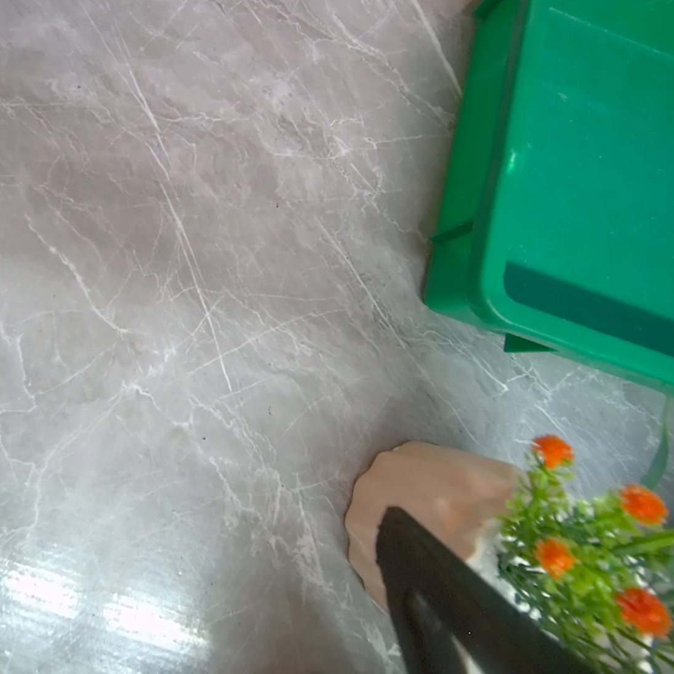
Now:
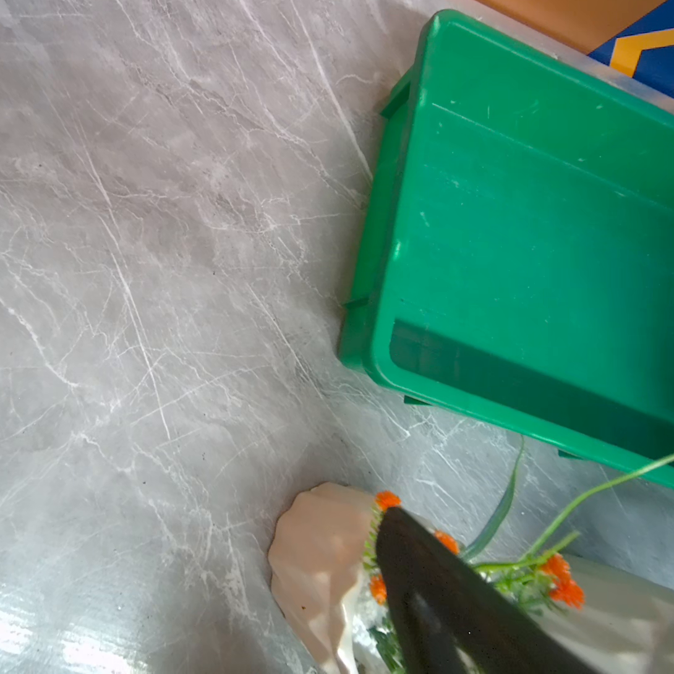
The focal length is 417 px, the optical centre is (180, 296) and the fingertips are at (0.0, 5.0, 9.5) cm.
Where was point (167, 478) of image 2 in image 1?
[229, 434]
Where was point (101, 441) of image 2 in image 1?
[155, 392]
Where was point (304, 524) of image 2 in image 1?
[391, 485]
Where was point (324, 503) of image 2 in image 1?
[414, 463]
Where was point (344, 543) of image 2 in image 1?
[451, 506]
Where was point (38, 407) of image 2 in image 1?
[85, 355]
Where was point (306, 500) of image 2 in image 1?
[389, 460]
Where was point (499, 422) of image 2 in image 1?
[638, 367]
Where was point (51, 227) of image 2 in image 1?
[93, 156]
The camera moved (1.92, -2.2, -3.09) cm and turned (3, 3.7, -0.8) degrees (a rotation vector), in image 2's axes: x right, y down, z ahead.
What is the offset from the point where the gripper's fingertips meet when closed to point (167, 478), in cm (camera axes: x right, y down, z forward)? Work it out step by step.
Match in image 1: (229, 434)
Lens distortion: small
Corrected for the turn = (229, 434) rotated by (-3, -3.7, 0.8) degrees = (200, 458)
Disparity in x = 200 - 167 = 33 px
Pixels from centre = 200 - 180 = 20 px
Depth = (focal length · move right - pixels from centre · move ahead) / disparity = (417 · 1.92 - 20 · (-3.09)) / 33 = (800.64 - (-61.8)) / 33 = 862.44 / 33 = 26.1 cm
Right of the camera ≈ -0.8 cm
Down from the camera ≈ 10.7 cm
Offset = (right, down, depth) - fingertips = (-0.8, 10.7, 26.1) - (0.0, 5.0, 9.5) = (-0.8, 5.7, 16.6) cm
If I closed now, would that point be between the fingertips? no
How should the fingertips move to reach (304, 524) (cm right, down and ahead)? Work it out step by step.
Match in image 1: (391, 485)
Lens distortion: small
Corrected for the turn = (391, 485) rotated by (-3, -3.7, 0.8) degrees = (360, 509)
Disparity in x = 360 - 304 = 56 px
Pixels from centre = 360 - 180 = 180 px
Depth = (focal length · move right - pixels from centre · move ahead) / disparity = (417 · 1.92 - 180 · (-3.09)) / 56 = (800.64 - (-556.2)) / 56 = 1356.84 / 56 = 24.2 cm
Right of the camera ≈ 7.3 cm
Down from the camera ≈ 12.3 cm
Offset = (right, down, depth) - fingertips = (7.3, 12.3, 24.2) - (0.0, 5.0, 9.5) = (7.3, 7.3, 14.7) cm
If I closed now, would that point be between the fingertips? no
